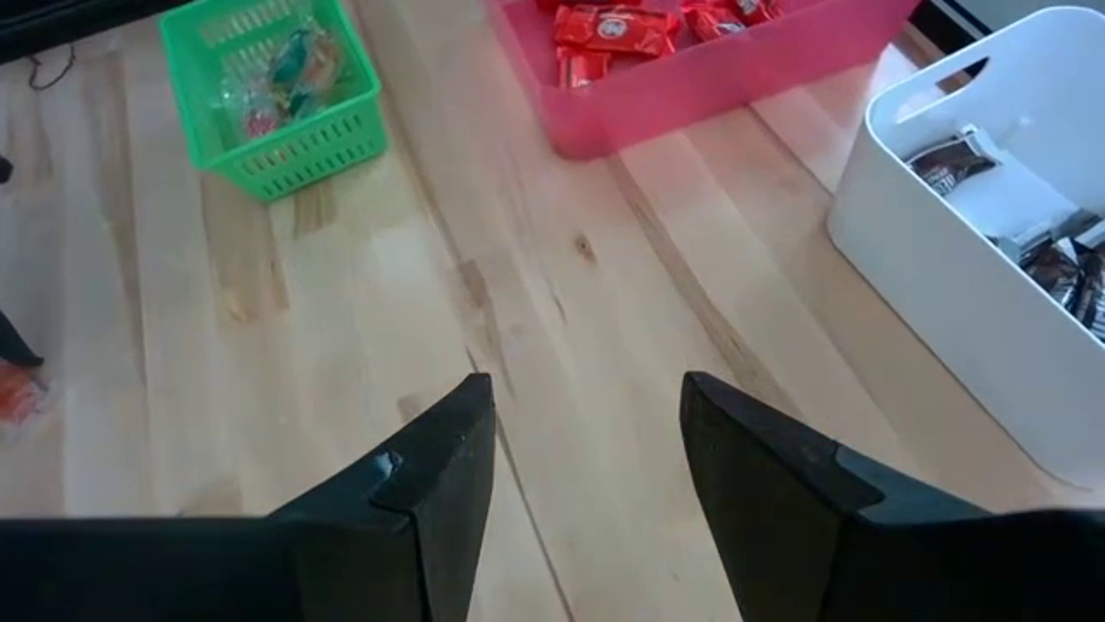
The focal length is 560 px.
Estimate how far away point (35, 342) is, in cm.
33.1
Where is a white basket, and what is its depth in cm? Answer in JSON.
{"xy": [1003, 336], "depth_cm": 23.0}
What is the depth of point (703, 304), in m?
0.303
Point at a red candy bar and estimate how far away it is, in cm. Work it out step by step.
Position in the image: (584, 66)
Opposite edges: (560, 67), (608, 67)
Apparent size = 608 - 560 = 48 px
True size ≈ 3.2 cm
Depth = focal length × true size / apparent size = 560 × 3.2 / 48 = 37.3 cm
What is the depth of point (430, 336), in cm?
31.0
